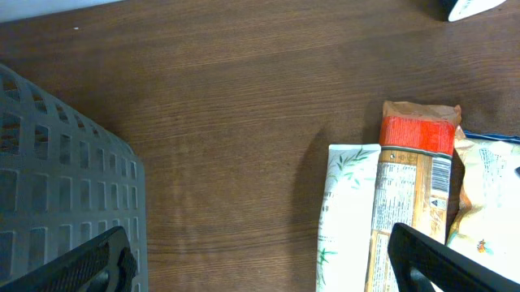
From the hand's current position, the pouch located at (349, 212) is to the right.
The off-center distance of the orange packet located at (414, 178) from the gripper centerline is 17.7 cm right.
